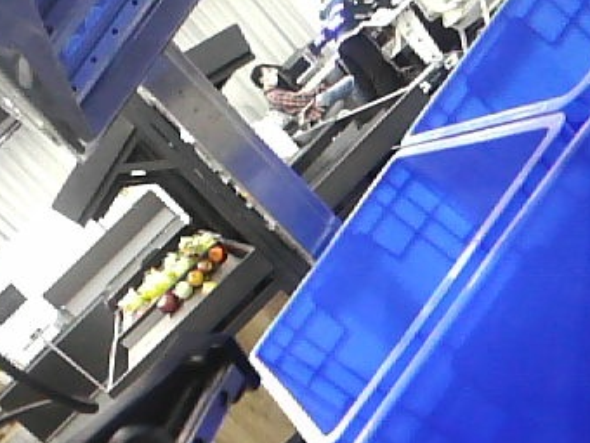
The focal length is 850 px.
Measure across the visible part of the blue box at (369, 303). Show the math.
True size ≈ 32.0 cm
Opposite edges: (290, 414), (496, 127)
Size in the image = √((496 − 290)² + (414 − 127)²) = 353 px
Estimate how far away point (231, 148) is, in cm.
103.5
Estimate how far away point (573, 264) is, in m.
0.611
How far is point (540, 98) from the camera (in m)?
1.073
